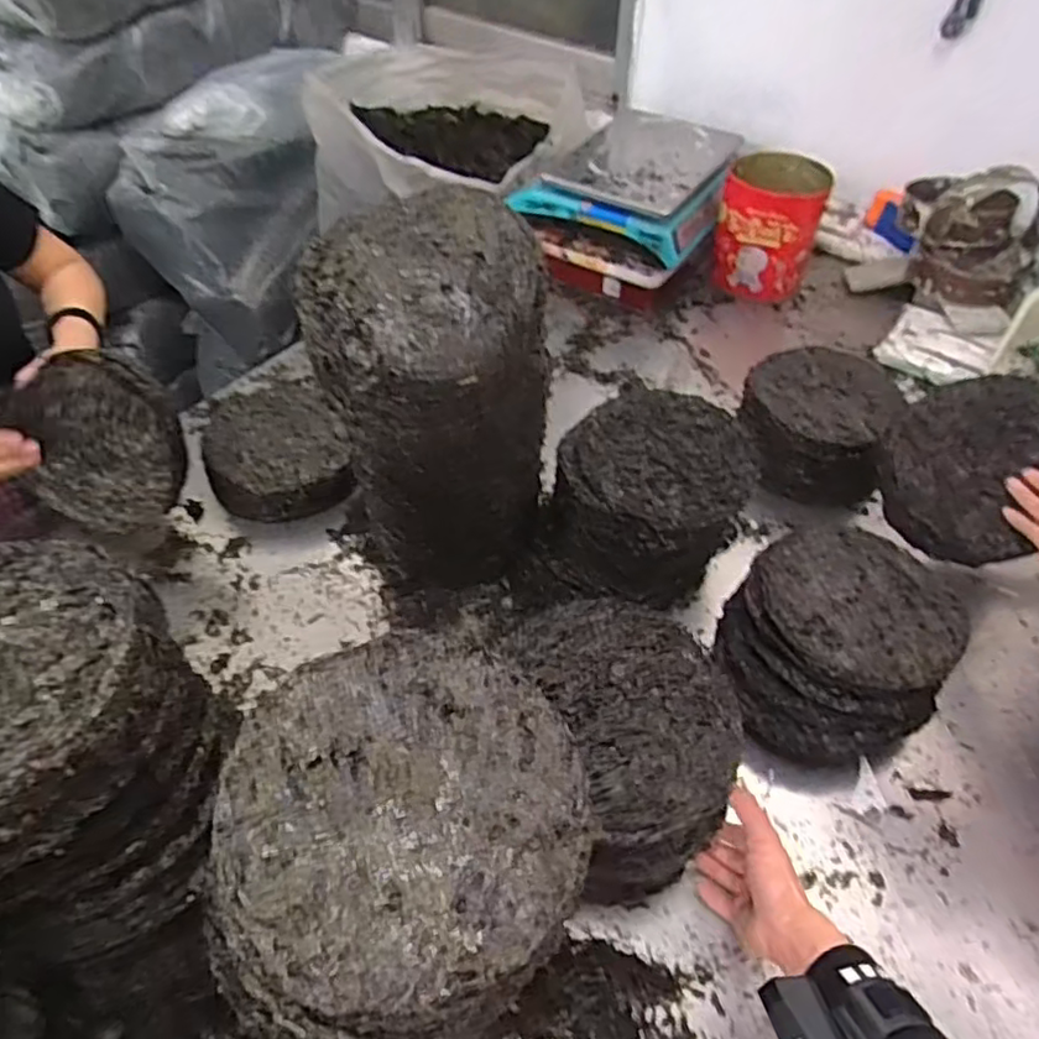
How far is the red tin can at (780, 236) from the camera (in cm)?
127.2
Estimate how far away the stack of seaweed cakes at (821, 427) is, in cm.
102.9
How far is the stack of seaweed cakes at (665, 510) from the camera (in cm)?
87.5
